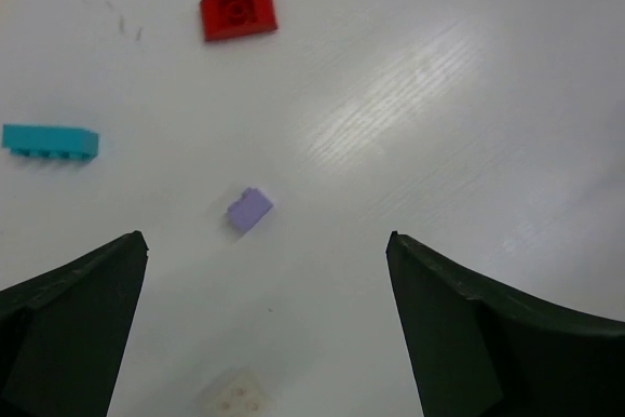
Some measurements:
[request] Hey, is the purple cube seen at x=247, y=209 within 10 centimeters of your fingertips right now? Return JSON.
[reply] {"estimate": false}
